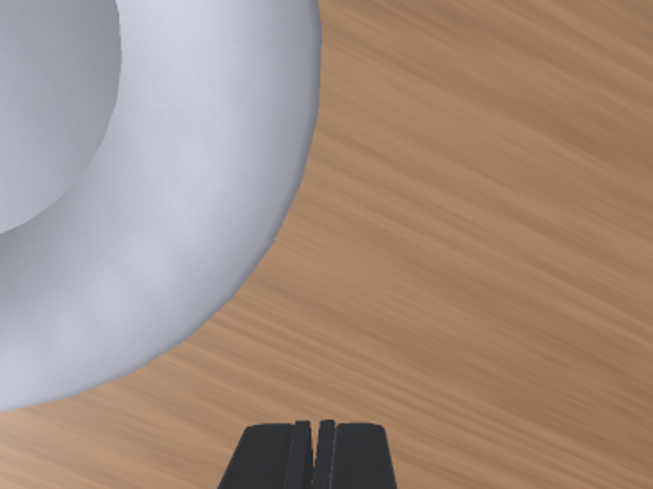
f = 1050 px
How much distance separates the camera from the spot at (104, 431)?
Approximately 385 mm.
Report the depth value at the spot at (497, 479).
It's roughly 389 mm from the lens.
what depth is the spot at (637, 326) at
348 mm, roughly.
How far does the spot at (104, 431) sit from the spot at (637, 326)?
192 mm or so.
Tell me the distance from the viewpoint to the spot at (490, 290).
Looks like 343 mm.
what's the real distance the spot at (257, 370) to the spot at (497, 479)
Best guess: 101 mm.
How much distance separates the camera from the spot at (2, 233)?
Looks like 337 mm.
Measure how far the spot at (2, 233) and the spot at (490, 290) are from each other.
Roughly 155 mm.
